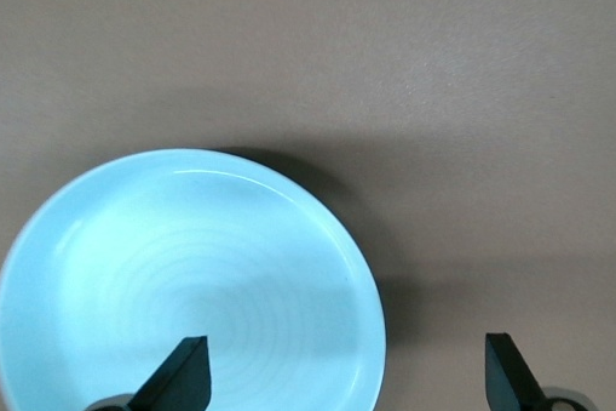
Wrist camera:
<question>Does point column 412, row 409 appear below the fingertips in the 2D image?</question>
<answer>yes</answer>
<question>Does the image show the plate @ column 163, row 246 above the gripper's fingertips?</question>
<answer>yes</answer>
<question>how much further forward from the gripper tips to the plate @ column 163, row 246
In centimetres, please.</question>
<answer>7.6 cm</answer>
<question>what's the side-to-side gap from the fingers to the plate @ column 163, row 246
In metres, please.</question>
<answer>left by 0.098 m</answer>
